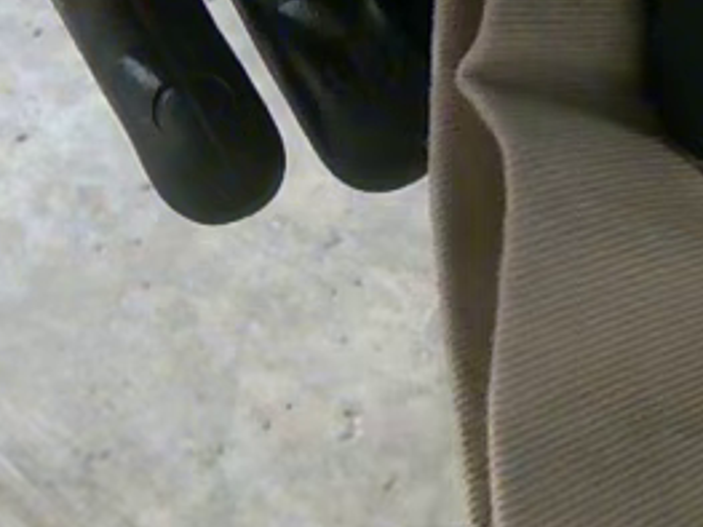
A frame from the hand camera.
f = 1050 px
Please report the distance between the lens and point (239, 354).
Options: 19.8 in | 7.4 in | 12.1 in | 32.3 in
32.3 in
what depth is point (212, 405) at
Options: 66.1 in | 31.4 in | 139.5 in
31.4 in
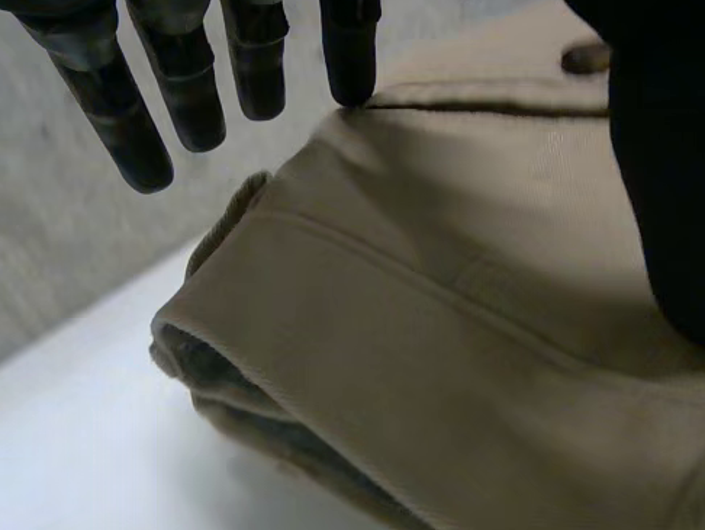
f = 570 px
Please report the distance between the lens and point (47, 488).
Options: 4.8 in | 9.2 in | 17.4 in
9.2 in
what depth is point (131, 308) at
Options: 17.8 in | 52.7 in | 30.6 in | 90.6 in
17.8 in
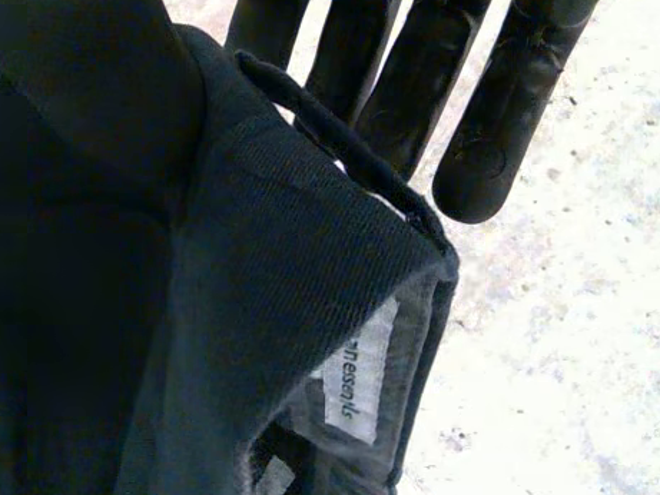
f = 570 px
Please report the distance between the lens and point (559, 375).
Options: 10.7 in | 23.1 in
23.1 in
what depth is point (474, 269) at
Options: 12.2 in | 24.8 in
24.8 in
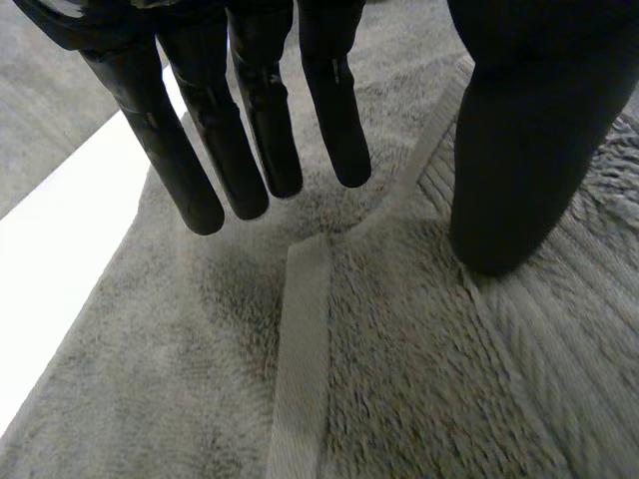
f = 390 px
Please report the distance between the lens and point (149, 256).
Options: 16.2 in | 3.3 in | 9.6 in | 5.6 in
9.6 in
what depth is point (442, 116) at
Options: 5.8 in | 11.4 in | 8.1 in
8.1 in
